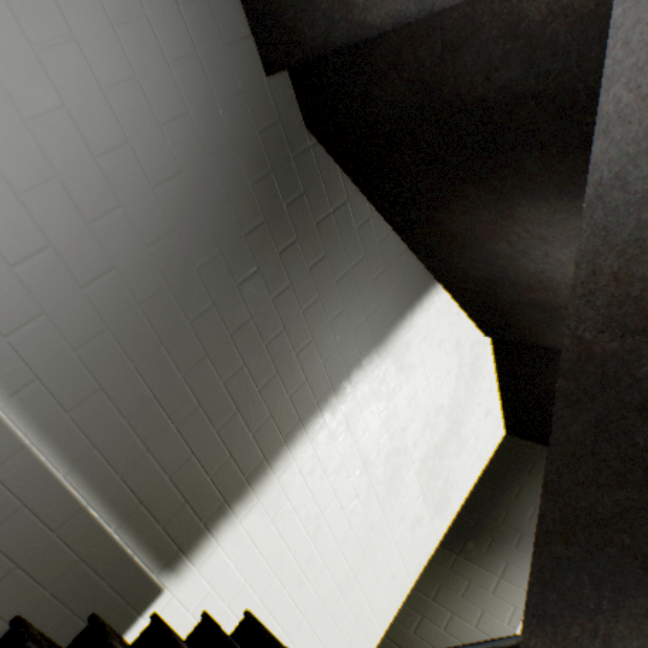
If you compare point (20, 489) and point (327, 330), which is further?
point (327, 330)

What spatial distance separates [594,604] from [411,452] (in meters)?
2.58

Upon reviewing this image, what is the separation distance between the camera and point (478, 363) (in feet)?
15.4

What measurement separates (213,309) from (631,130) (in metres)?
1.72

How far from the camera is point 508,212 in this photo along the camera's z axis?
103 inches

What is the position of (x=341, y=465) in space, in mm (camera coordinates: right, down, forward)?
(112, 1013, 3253)

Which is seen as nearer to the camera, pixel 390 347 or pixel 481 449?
pixel 390 347

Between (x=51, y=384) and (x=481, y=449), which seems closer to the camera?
(x=51, y=384)

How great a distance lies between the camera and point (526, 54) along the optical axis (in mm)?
1747

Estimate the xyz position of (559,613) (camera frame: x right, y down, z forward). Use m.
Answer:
(0.72, 0.90, 1.48)

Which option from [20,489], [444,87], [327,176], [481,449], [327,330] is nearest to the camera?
[20,489]

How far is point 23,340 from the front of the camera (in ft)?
5.32

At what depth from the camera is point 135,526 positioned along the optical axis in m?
2.09

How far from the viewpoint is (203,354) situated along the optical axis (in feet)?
7.36

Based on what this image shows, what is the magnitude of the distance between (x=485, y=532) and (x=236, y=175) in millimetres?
4186

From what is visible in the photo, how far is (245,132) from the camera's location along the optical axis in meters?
2.24

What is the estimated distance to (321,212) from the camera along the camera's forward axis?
2731 millimetres

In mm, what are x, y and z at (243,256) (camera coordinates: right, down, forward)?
(-427, -349, 2344)

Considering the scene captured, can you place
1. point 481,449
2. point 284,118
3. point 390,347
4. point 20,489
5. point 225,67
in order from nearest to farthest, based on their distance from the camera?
point 20,489 → point 225,67 → point 284,118 → point 390,347 → point 481,449

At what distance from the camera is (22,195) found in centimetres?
156

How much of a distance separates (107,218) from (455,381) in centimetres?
347

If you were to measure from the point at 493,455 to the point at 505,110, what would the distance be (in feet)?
14.0

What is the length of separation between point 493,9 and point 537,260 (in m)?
1.63
